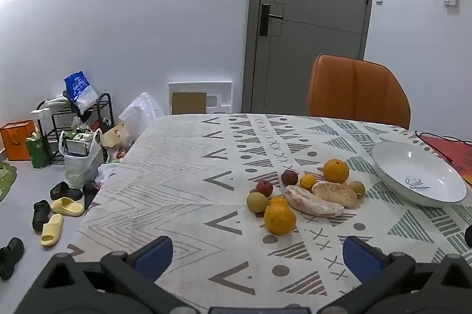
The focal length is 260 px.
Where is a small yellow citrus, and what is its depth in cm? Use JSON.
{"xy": [280, 220], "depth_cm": 29.0}
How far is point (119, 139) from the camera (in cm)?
157.5
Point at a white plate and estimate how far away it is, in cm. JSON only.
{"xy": [411, 171], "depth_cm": 45.6}
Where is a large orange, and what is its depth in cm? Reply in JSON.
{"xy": [336, 169], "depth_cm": 39.3}
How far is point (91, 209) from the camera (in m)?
0.294
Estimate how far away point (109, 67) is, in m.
1.506
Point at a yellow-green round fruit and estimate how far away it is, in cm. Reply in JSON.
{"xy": [257, 202], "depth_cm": 32.7}
